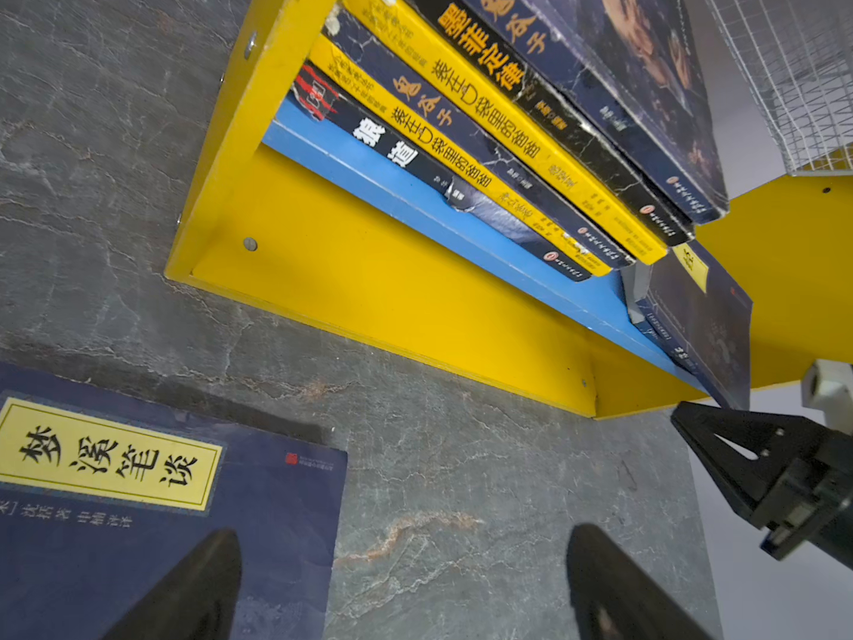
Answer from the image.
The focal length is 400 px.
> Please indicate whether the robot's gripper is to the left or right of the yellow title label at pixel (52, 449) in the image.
right
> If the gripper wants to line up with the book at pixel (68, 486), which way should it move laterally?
left
